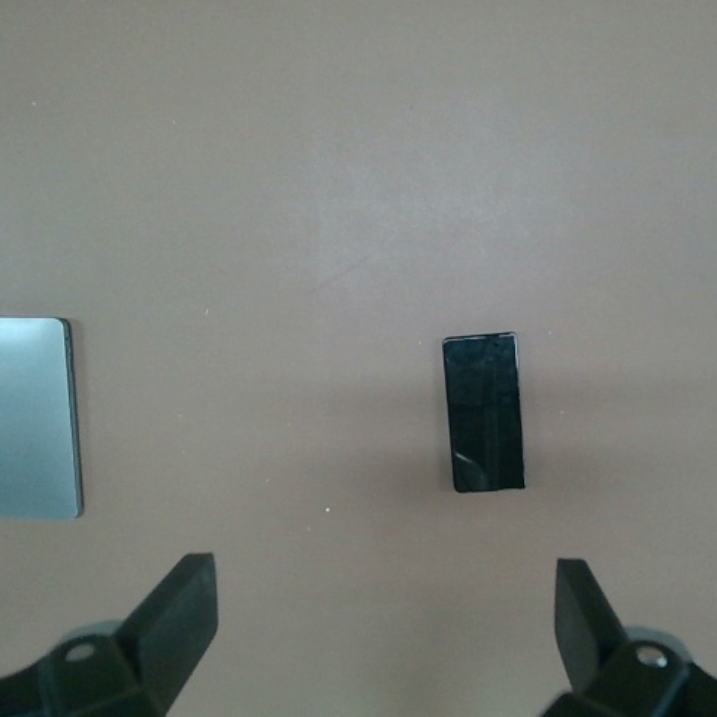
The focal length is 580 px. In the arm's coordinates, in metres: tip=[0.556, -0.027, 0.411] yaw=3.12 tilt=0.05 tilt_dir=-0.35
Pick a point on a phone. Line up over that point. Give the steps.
Phone: pixel (480, 362)
Where the gripper would land: (436, 380)
Error right in the picture: about 0.044 m
Error up in the picture: about 0.018 m
Picture right, in the arm's axes = (cos(yaw), sin(yaw)) = (cos(3.12), sin(3.12)) = (-1.000, 0.022)
Picture up, in the arm's axes = (-sin(yaw), cos(yaw)) = (-0.022, -1.000)
Move = error right * picture right + error up * picture up = 0.044 * (-1.000, 0.022) + 0.018 * (-0.022, -1.000) = (-0.044, -0.017) m
Target = tip + move = (0.556, -0.027) + (-0.044, -0.017) = (0.512, -0.044) m
Length of the move = sqrt((-0.044)^2 + (-0.017)^2) = 0.047 m
Lined up before moving (within 0.02 m)? 0.047 >= 0.02, so no
